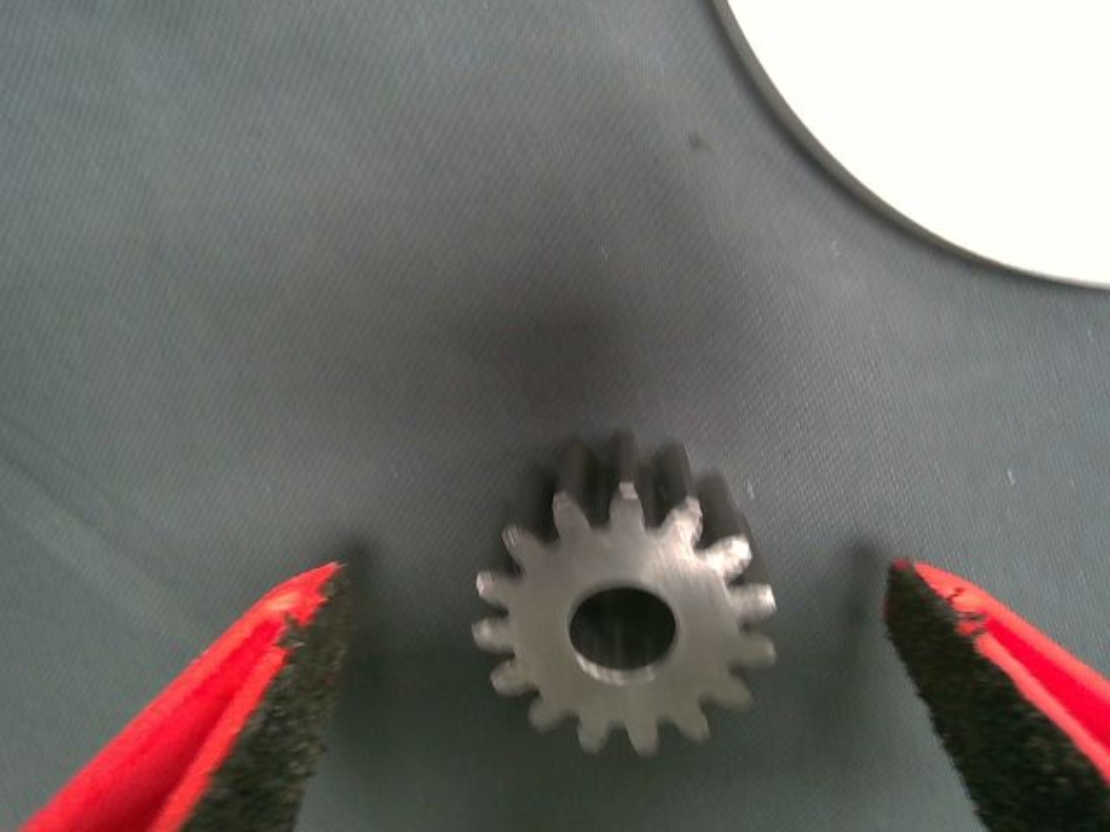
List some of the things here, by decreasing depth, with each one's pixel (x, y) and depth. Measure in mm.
1. metal gear: [642, 605]; 101 mm
2. white round plate: [982, 125]; 84 mm

